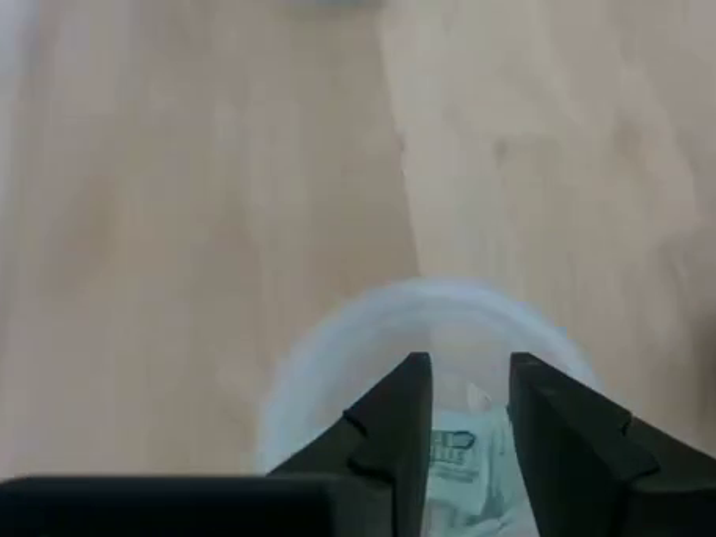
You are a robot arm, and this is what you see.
In the direction the gripper is pointing, how far off is the sachet at (x=460, y=452)?
Answer: Around 2.4 inches to go.
Tell me if the tool tip is pointed at the sachet at (x=460, y=452) with no more than 1.6 inches of miss. (Y/N)
Answer: N
